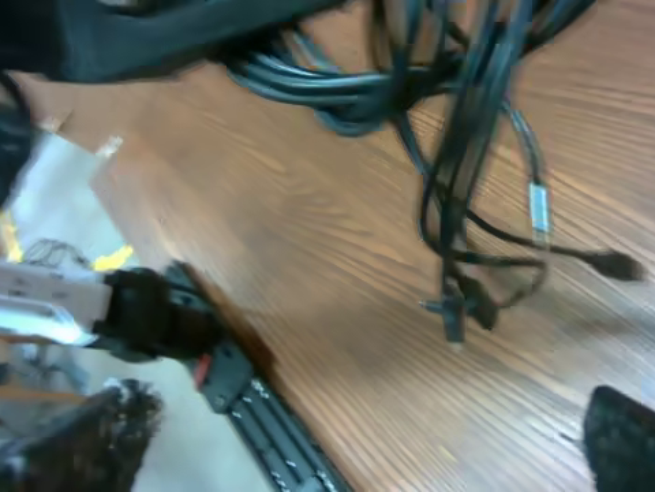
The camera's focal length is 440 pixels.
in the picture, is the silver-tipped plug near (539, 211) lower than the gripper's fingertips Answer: No.
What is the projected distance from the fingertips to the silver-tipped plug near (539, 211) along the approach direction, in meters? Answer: 0.344 meters.
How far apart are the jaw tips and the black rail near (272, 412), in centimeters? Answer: Close to 41.5 centimeters.
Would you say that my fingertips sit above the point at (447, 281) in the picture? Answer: No.
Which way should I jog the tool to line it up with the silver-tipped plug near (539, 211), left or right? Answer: Right, I think.
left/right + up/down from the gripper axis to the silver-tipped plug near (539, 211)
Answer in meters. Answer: Move the gripper 0.161 meters right and 0.082 meters down.
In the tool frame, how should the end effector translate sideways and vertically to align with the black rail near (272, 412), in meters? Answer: The in-plane displacement from the gripper axis to the black rail near (272, 412) amounts to 0.111 meters left and 0.285 meters down.
